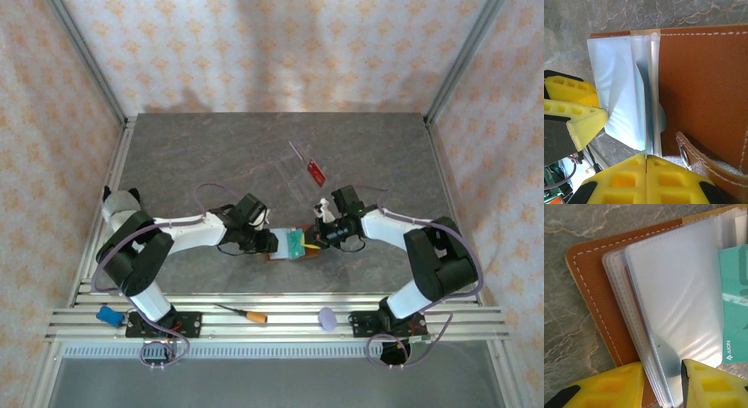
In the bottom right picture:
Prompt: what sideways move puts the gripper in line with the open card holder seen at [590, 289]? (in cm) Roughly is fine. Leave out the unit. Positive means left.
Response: +3

